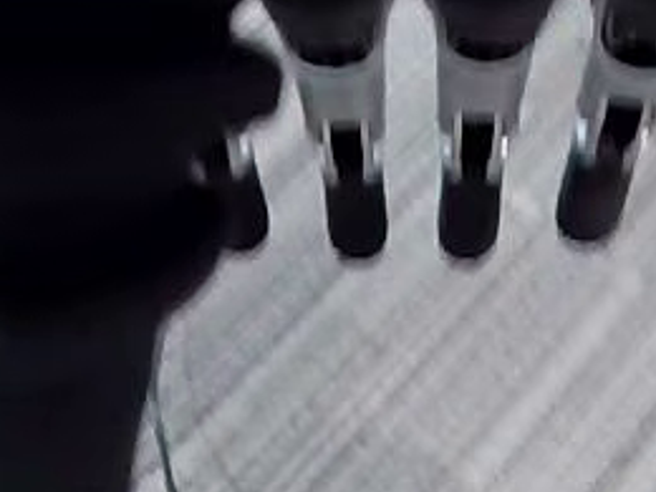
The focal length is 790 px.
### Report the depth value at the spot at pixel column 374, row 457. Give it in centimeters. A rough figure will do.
57 cm

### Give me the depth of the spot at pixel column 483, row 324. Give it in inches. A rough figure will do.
24 in

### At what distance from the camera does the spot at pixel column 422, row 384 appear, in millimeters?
596 mm

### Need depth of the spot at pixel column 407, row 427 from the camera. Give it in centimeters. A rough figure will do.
58 cm

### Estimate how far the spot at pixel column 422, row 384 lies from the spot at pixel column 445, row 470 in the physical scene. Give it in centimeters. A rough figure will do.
7 cm

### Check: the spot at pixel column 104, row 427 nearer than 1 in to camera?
no

